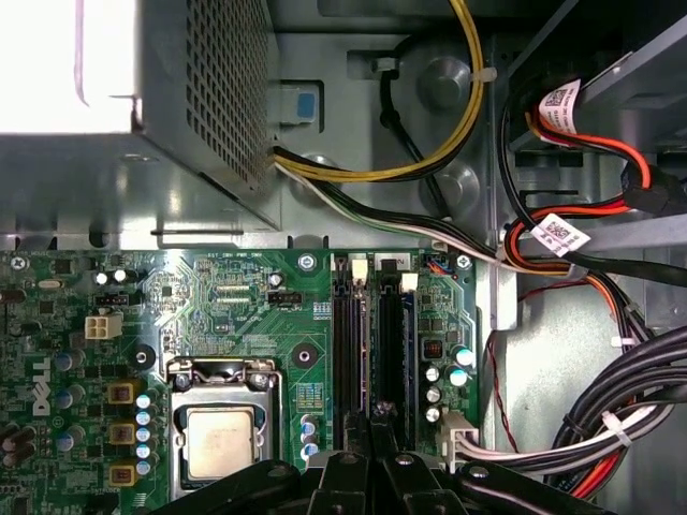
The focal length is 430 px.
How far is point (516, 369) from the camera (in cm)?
21.3
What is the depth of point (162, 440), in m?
0.191
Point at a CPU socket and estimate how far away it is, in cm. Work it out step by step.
Position in the image: (228, 428)
Opposite edges: (170, 428), (283, 425)
Size in the image = sqrt((283 - 170)**2 + (428 - 425)**2) = 113 px
Physical size ~ 5.1 cm
Distance = focal length * physical size / size in the image = 430 * 5.1 / 113 = 19.4 cm
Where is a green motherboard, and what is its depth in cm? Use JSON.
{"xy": [151, 364], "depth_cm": 19.4}
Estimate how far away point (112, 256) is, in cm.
19.5
